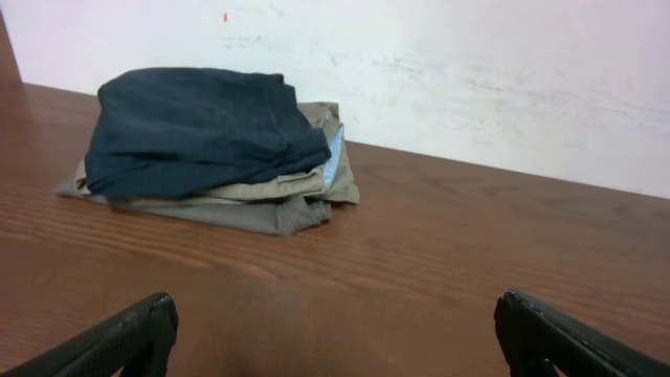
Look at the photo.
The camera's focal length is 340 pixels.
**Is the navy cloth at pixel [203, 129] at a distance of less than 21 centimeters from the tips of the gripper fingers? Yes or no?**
no

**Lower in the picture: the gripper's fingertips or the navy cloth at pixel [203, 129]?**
the gripper's fingertips

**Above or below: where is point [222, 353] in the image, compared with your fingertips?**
below

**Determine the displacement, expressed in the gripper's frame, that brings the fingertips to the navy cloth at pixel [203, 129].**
15.0 centimeters left / 3.5 centimeters down / 29.9 centimeters forward

